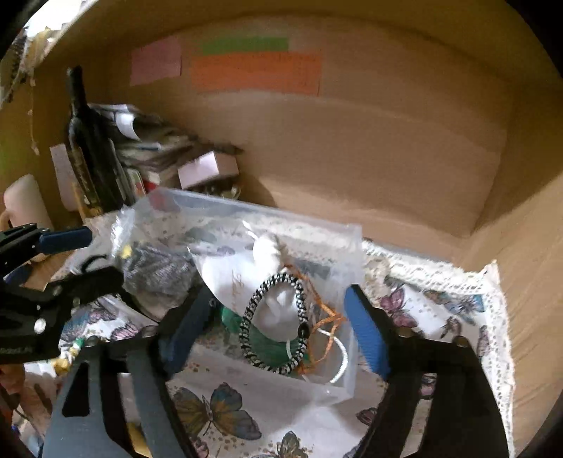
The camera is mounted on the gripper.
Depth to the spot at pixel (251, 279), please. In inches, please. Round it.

approximately 7 in

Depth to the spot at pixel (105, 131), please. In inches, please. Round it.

approximately 9 in

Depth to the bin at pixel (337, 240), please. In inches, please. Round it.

approximately 9 in

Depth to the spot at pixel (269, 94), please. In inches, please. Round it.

approximately 11 in

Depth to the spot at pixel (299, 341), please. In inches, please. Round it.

approximately 6 in

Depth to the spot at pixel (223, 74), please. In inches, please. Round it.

approximately 10 in

